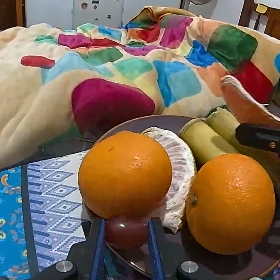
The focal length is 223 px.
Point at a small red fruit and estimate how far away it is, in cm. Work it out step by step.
Position in the image: (126, 235)
Endpoints: (125, 250), (127, 217)
Size in pixels = √((127 - 125)² + (250 - 217)²) = 33 px
Physical size ≈ 1.9 cm
Depth = focal length · physical size / size in pixels = 223 · 1.9 / 33 = 12.8 cm
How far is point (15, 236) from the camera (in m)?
0.152
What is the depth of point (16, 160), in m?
0.334
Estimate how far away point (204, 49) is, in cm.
60.7
